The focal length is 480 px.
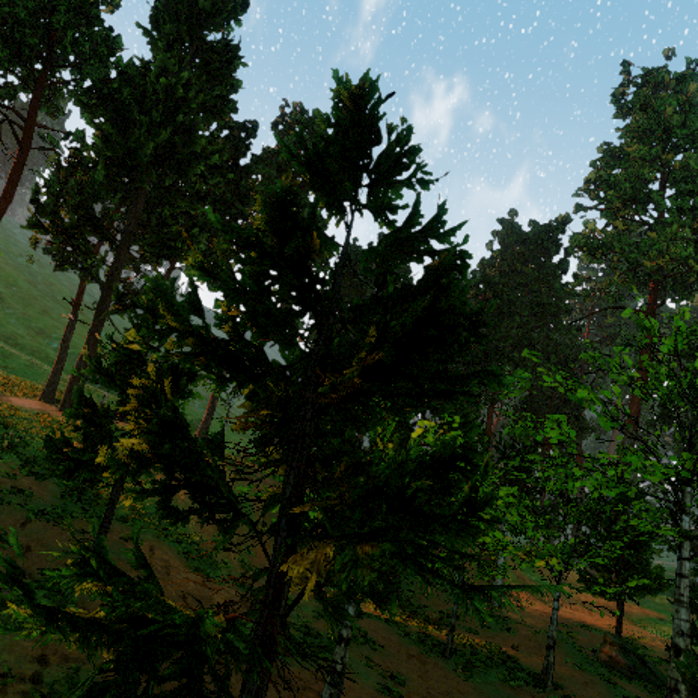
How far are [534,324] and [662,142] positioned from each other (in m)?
22.0

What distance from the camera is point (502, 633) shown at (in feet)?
72.4

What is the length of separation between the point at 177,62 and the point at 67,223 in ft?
39.8

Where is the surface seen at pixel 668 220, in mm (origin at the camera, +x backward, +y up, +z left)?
(-46895, 11796, -29369)

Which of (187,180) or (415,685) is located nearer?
(415,685)

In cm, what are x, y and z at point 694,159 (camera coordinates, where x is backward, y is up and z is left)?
(-4555, 1692, -3065)

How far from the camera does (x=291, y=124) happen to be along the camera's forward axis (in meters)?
40.6

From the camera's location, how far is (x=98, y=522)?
1656 centimetres

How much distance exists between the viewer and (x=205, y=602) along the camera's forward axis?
565 inches

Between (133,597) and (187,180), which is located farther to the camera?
(187,180)

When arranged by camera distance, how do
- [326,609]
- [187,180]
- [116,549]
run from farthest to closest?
[187,180]
[116,549]
[326,609]

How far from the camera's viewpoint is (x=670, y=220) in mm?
46904

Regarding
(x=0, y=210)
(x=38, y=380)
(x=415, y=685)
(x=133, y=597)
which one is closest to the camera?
(x=133, y=597)

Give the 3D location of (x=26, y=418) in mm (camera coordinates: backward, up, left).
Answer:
(-22706, -3430, 15931)

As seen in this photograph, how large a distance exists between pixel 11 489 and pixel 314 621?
450 inches

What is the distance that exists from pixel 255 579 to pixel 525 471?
89.1ft

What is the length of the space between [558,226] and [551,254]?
10.1 ft

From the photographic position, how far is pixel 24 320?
154 feet

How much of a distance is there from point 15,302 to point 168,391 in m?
55.8

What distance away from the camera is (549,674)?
16.7 m

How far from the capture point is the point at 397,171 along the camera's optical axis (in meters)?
5.67

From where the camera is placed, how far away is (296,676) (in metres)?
11.6

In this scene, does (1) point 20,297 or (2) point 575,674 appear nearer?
(2) point 575,674
